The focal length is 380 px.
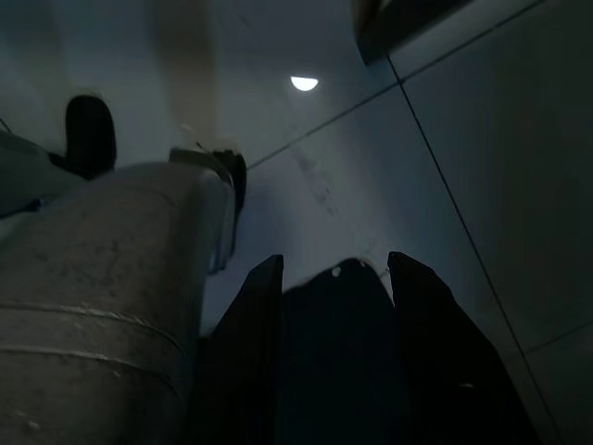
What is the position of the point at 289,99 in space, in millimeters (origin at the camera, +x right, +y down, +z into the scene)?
(-18, -198, 608)

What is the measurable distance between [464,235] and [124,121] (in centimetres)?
61.1

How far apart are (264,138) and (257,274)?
0.546 m

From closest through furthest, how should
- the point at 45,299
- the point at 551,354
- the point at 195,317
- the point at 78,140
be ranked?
the point at 45,299
the point at 195,317
the point at 78,140
the point at 551,354

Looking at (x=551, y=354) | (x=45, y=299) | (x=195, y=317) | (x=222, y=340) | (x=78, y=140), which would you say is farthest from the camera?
(x=551, y=354)

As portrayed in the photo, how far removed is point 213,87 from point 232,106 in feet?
0.130

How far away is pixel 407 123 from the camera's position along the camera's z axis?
0.628m

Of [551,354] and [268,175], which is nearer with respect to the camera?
[268,175]

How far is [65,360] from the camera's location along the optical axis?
3.64 inches

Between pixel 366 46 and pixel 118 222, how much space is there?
20.07 inches

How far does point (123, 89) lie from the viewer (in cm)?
58.0

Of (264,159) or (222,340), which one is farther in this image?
(264,159)

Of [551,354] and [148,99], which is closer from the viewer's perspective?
[148,99]

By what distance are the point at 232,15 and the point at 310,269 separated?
433 millimetres

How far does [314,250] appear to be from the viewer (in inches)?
26.46

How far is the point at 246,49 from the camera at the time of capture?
583 mm

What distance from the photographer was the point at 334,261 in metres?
0.678

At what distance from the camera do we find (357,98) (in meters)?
0.617

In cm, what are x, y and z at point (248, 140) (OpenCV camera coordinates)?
(-8.5, -13.4, 61.9)

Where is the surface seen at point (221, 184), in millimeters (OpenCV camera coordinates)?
(-56, -26, 270)

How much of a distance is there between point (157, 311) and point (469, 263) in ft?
2.246

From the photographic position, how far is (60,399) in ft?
0.288

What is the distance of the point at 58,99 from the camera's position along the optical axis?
0.573 metres
